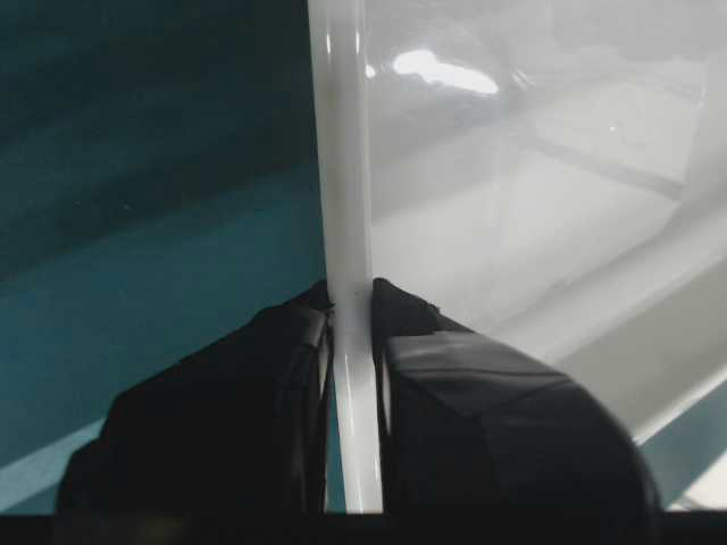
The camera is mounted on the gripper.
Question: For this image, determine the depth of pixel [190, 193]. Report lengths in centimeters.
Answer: Estimated at 17.4 cm.

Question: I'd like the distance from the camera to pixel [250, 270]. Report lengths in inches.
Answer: Roughly 7.5 in from the viewpoint.

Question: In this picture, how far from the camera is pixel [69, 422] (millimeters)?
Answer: Pixel [69, 422] sits about 184 mm away.

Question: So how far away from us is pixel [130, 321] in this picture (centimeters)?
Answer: Its depth is about 17.8 cm.

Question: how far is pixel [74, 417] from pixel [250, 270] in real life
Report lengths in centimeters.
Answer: ~5.8 cm

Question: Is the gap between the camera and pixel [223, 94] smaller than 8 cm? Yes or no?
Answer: No

